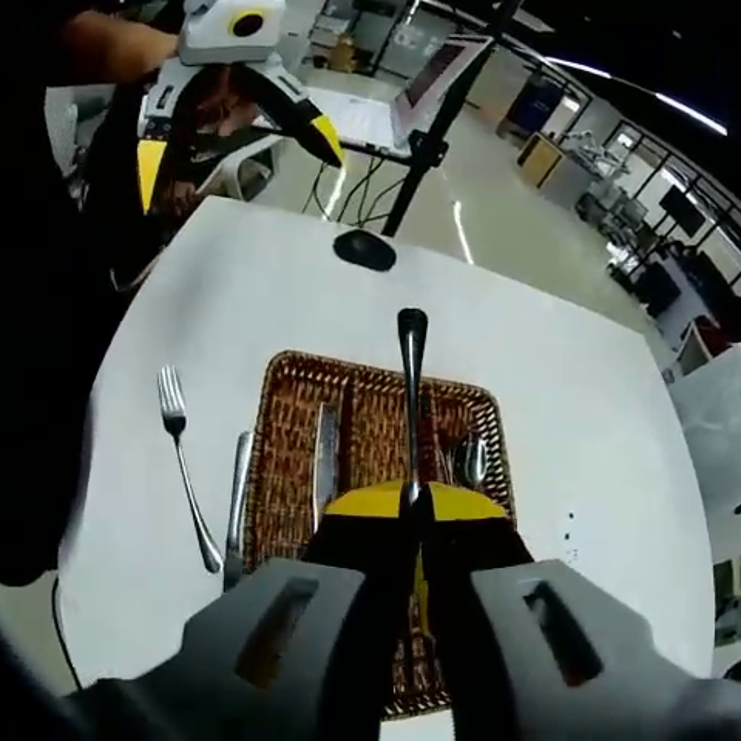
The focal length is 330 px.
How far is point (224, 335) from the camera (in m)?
0.335
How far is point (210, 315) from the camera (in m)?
0.341
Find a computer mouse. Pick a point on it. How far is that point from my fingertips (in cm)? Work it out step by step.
Where the fingertips would meet: pixel (438, 478), depth ≈ 12.8 cm
Computer mouse: pixel (360, 247), depth ≈ 48.1 cm
Ahead = object depth − fingertip depth = 48.1 − 12.8 = 35.3 cm
Right of the fingertips ≈ -8.8 cm
Down from the fingertips ≈ -20.4 cm
Distance = √(ahead² + right² + down²) = √(35.3² + (-8.8)² + (-20.4)²) = 41.7 cm
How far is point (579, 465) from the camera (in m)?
0.431
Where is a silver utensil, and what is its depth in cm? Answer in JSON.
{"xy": [169, 385], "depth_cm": 27.3}
